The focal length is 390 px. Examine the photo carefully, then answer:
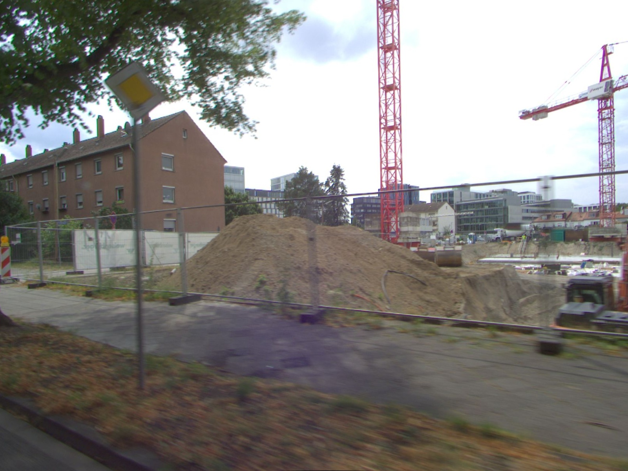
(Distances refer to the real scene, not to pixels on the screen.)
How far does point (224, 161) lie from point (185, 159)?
189 inches

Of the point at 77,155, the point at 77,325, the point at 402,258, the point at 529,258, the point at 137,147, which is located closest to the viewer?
the point at 137,147

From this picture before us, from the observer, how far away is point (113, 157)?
34.3m

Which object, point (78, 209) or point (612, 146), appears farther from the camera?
point (612, 146)

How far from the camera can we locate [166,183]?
34.1 meters

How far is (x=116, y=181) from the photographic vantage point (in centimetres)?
3409

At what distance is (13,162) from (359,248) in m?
61.3

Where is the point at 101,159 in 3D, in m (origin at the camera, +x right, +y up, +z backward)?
(-19.27, 6.61, -35.62)

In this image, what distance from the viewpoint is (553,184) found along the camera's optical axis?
447 cm

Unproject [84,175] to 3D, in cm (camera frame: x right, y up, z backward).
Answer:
(-2155, 544, -3704)

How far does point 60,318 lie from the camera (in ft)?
23.8

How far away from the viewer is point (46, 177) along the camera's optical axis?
41620mm

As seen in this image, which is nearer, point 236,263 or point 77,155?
point 236,263

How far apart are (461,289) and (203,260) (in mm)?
11040

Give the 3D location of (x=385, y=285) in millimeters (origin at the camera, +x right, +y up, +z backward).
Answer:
(2973, -1997, -15811)

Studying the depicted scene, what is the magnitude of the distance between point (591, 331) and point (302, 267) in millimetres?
8767

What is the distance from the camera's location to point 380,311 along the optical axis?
44.6 ft

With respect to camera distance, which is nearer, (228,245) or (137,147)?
(137,147)

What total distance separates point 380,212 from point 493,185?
132 ft

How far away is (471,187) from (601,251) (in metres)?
66.8

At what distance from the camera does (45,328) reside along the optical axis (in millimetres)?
6123

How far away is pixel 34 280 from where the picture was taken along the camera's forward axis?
13401 millimetres

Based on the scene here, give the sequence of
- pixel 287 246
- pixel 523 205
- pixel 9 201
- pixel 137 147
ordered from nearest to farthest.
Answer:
pixel 137 147, pixel 523 205, pixel 287 246, pixel 9 201
